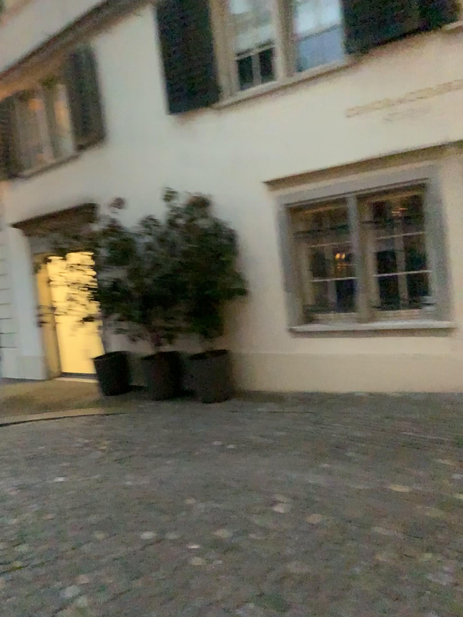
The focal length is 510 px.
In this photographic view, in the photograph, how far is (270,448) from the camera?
4.03m

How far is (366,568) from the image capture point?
2309mm

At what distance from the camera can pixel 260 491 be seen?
10.7 feet

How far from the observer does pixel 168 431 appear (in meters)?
4.82

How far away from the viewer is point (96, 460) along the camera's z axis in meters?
4.27

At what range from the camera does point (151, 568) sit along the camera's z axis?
2523mm

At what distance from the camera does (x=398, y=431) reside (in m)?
4.07

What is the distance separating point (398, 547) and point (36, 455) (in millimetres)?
3347

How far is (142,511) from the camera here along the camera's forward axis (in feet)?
10.5

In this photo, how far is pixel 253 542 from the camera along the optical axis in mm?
2660

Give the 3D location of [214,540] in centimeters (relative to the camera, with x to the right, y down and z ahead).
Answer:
(-8, 127, 273)

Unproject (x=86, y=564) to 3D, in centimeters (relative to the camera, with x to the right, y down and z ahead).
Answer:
(-74, 136, 265)

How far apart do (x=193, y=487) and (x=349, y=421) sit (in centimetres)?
166

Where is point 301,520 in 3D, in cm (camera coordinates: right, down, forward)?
(39, 121, 282)

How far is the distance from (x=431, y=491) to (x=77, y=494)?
236 cm
